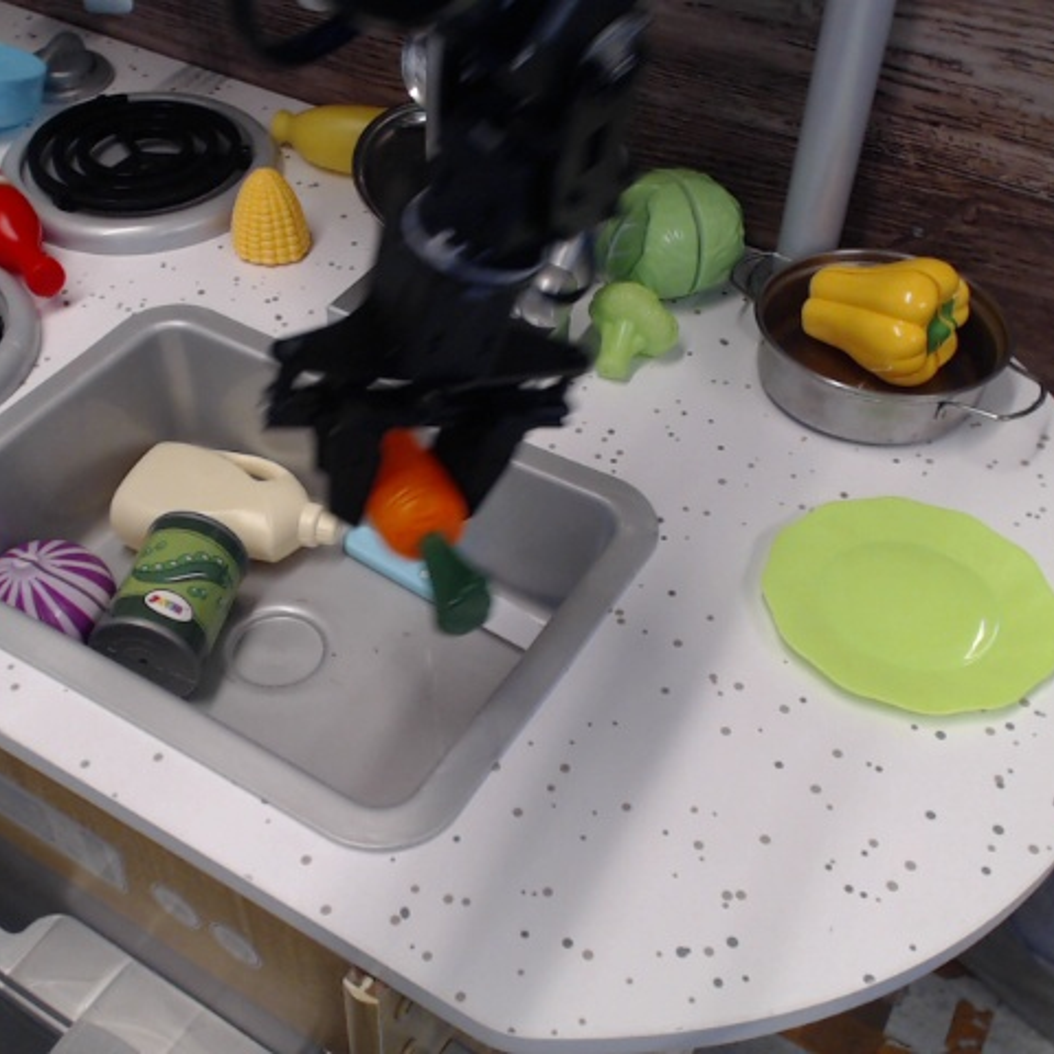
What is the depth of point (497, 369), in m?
0.405
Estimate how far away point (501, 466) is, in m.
0.430
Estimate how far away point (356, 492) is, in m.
0.423
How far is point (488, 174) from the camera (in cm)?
34.7
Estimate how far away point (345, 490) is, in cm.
42.1
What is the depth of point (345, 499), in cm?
42.4
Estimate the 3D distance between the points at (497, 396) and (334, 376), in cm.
5.2
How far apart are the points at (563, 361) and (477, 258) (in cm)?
6.5
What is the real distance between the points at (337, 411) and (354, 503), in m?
0.039
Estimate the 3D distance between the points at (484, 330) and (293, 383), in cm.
5.9
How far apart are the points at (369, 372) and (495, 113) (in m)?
0.083
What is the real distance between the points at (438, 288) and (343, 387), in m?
0.047
